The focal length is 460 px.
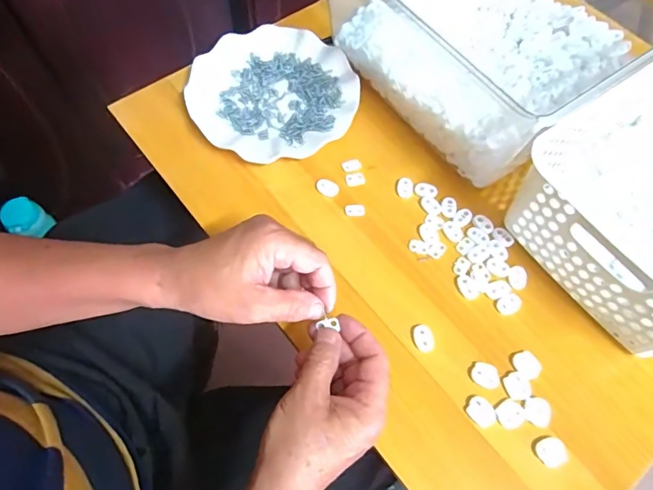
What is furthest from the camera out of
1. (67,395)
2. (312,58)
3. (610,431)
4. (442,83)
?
(312,58)

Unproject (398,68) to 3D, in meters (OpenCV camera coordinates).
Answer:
(0.079, -0.195, 0.509)

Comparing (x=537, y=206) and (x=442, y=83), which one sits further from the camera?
(x=442, y=83)

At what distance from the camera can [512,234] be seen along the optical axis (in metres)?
0.454

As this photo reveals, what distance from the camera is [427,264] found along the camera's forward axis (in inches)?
17.50

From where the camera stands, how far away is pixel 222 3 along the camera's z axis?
0.891 metres

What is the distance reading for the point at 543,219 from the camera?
40.0 cm

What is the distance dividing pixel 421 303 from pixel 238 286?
18.4 cm

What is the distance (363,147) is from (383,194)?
60 millimetres

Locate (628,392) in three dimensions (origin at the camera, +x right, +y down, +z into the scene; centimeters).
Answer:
(25.6, 12.5, 39.1)

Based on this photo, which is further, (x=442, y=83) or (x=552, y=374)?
(x=442, y=83)

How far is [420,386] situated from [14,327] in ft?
1.068

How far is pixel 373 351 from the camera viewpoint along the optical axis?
34.3cm

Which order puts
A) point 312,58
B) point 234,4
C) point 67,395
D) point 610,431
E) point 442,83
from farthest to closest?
point 234,4 > point 312,58 > point 442,83 > point 67,395 > point 610,431

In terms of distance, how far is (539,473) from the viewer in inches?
14.40

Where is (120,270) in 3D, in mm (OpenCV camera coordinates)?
(-146, 18, 326)

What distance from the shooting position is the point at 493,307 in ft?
1.401

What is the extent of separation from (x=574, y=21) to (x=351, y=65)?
10.54 inches

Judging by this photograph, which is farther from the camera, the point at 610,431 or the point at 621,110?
the point at 621,110

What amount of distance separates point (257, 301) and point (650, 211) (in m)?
0.395

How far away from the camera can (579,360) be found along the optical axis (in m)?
0.405

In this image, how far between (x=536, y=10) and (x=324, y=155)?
33.3cm

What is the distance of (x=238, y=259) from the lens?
12.68 inches
